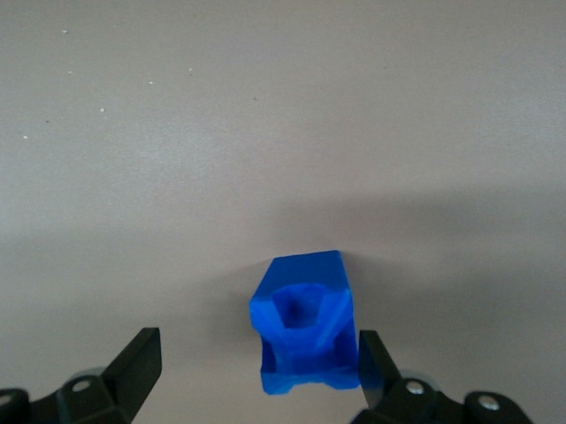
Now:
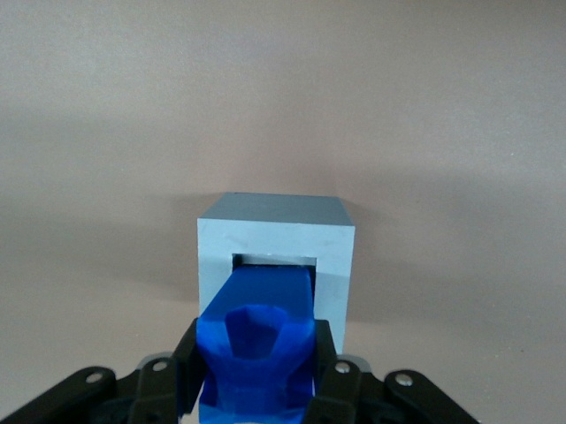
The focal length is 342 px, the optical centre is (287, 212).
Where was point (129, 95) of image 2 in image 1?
[553, 103]
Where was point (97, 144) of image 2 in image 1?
[517, 172]
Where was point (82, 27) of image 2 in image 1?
[486, 42]
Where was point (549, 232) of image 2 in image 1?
out of view
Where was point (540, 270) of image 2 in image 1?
out of view
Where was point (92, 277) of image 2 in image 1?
[524, 346]
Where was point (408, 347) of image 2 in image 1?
out of view
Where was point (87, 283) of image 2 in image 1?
[518, 356]
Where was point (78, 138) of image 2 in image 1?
[491, 171]
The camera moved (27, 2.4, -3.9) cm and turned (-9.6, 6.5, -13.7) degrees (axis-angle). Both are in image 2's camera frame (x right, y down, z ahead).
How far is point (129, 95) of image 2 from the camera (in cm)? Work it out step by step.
Match in image 1: (553, 103)
Lens distortion: small
Corrected for the turn = (553, 103) rotated by (9.6, -6.5, 13.7) degrees = (531, 110)
Parallax in x = 531 - 129 = 402 px
Pixels from centre = 531 - 287 = 244 px
Depth = (focal length × move right - pixels from centre × move ahead) / parallax = (342 × 27 - 244 × (-3.9)) / 402 = (9234 - (-951.6)) / 402 = 10185.6 / 402 = 25.3 cm
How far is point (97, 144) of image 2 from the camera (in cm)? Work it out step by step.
Match in image 1: (517, 172)
Lens distortion: small
Corrected for the turn = (517, 172) rotated by (9.6, -6.5, 13.7) degrees = (478, 167)
Parallax in x = 478 - 97 = 381 px
Pixels from centre = 478 - 287 = 191 px
Depth = (focal length × move right - pixels from centre × move ahead) / parallax = (342 × 27 - 191 × (-3.9)) / 381 = (9234 - (-744.9)) / 381 = 9978.9 / 381 = 26.2 cm
